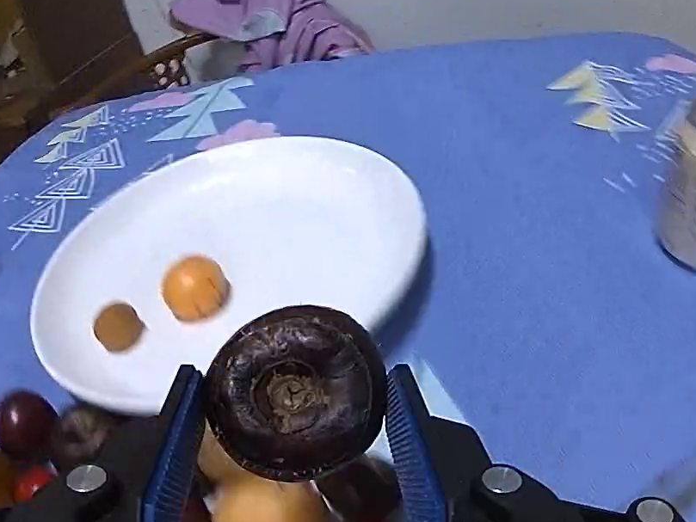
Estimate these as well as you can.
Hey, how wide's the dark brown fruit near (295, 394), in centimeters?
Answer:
Roughly 4.3cm.
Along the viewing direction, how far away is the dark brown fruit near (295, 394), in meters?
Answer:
Depth: 0.120m.
